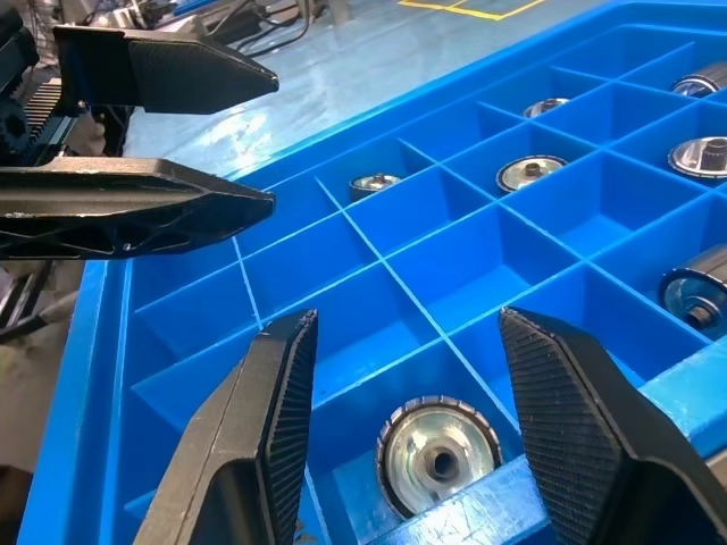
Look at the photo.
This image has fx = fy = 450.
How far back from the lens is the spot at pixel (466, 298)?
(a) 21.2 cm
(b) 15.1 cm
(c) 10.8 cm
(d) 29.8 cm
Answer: (a) 21.2 cm
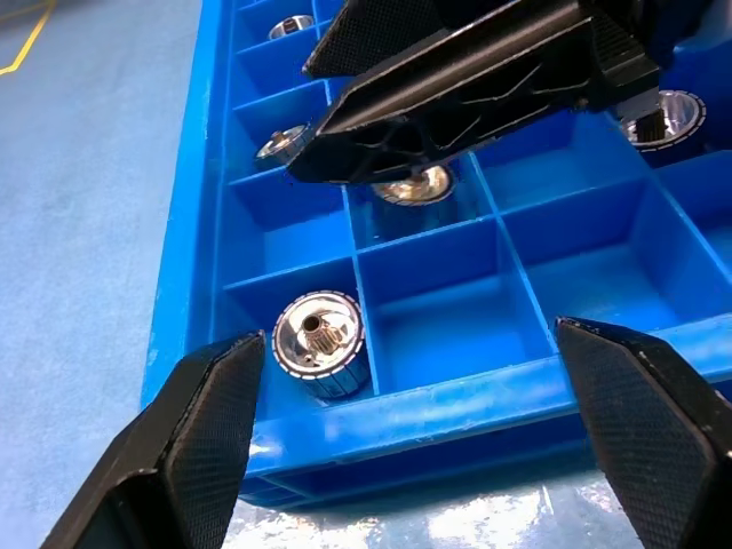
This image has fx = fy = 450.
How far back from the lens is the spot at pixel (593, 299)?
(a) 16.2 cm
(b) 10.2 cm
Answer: (a) 16.2 cm
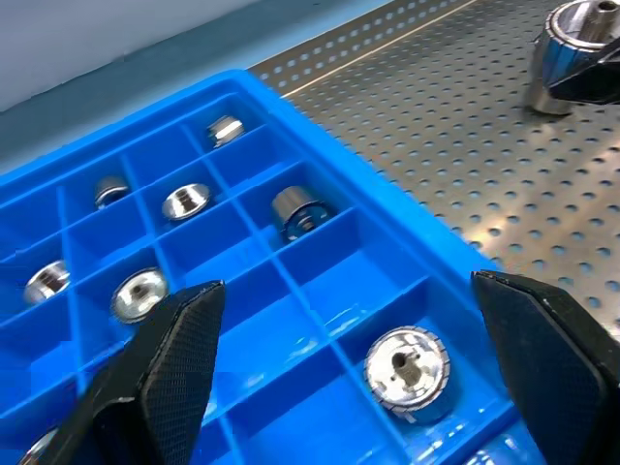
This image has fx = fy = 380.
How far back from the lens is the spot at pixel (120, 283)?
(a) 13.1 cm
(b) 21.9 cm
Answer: (b) 21.9 cm
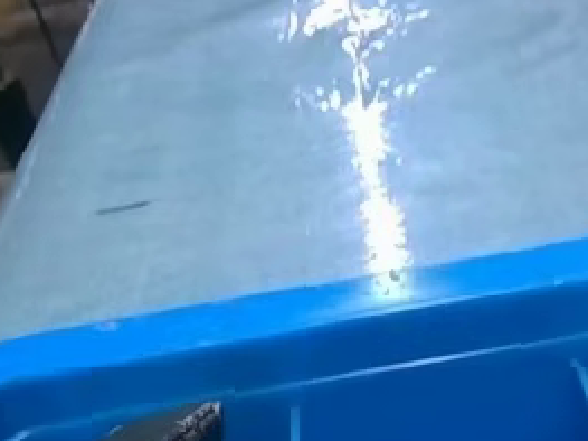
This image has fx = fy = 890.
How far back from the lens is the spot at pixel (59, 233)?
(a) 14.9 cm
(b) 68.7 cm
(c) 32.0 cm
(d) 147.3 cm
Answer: (c) 32.0 cm
